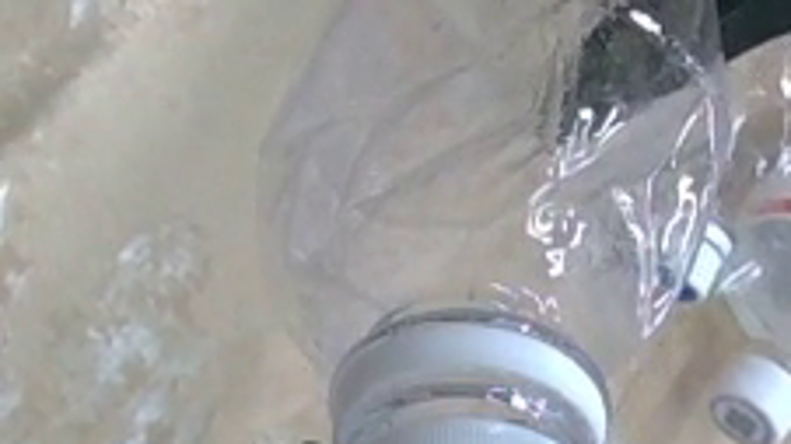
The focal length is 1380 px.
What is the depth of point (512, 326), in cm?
15.1
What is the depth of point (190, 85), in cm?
37.3
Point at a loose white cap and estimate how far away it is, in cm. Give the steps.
Position in the image: (757, 396)
Endpoints: (723, 378), (790, 428)
Size in the image = sqrt((790 - 723)^2 + (428 - 378)^2) = 84 px
Real size: about 2.8 cm
Depth = focal length * real size / size in the image = 1380 * 2.8 / 84 = 46.0 cm
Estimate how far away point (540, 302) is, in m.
0.157
